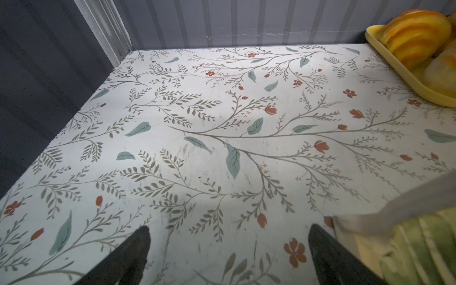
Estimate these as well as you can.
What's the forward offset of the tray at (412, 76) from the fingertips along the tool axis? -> 164 mm
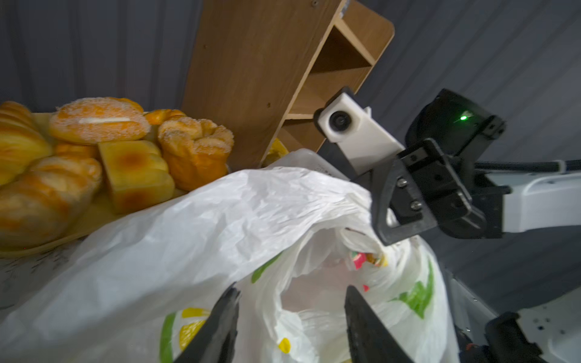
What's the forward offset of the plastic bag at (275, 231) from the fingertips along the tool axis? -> 30 mm
